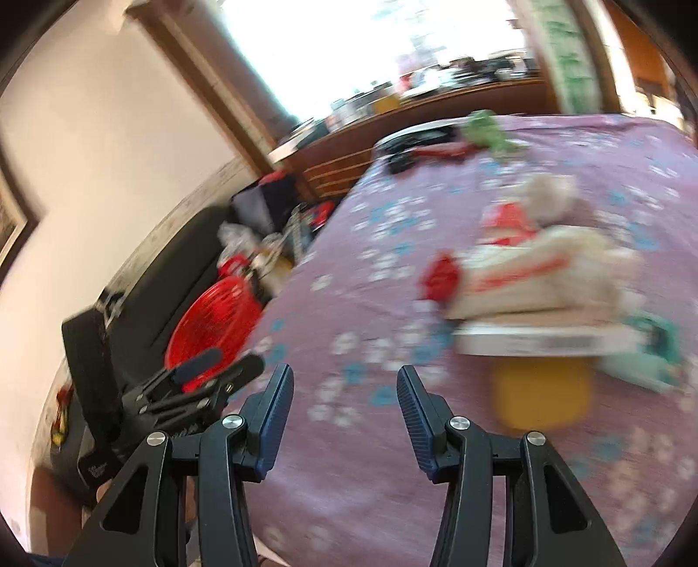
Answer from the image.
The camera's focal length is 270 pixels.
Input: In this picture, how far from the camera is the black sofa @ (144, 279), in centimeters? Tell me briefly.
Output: Along the camera's viewing axis, the black sofa @ (144, 279) is 103.4 cm out.
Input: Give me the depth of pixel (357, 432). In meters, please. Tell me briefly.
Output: The camera sees pixel (357, 432) at a depth of 0.199 m.
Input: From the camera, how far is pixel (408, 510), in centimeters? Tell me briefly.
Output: In this image, the depth of pixel (408, 510) is roughly 13.6 cm.
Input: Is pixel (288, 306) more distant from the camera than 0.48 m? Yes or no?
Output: no
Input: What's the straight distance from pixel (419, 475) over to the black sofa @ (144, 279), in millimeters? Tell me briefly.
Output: The direct distance between pixel (419, 475) and the black sofa @ (144, 279) works out to 1369 mm.
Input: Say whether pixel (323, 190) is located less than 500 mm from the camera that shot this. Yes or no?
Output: no
